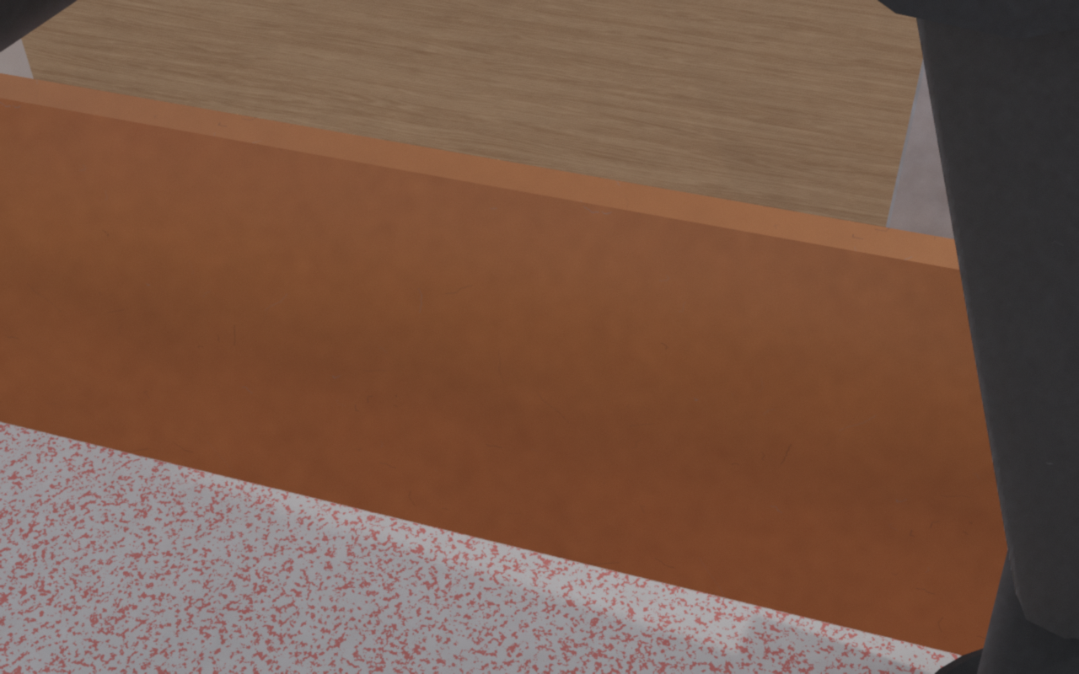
In terms of distance to the camera, which is greater: the spot at pixel (1010, 420) or the spot at pixel (389, 115)?
A: the spot at pixel (389, 115)
B: the spot at pixel (1010, 420)
A
Given the spot at pixel (848, 196) and the spot at pixel (1024, 148), return the one closer to the camera.
A: the spot at pixel (1024, 148)
B: the spot at pixel (848, 196)
A
Estimate the camera's range to the spot at pixel (1022, 648).
A: 36.4 centimetres
B: 20.9 centimetres
C: 12.1 centimetres
A
depth check: the spot at pixel (1006, 616) vs the spot at pixel (759, 617), which is farther
A: the spot at pixel (1006, 616)
B: the spot at pixel (759, 617)
B
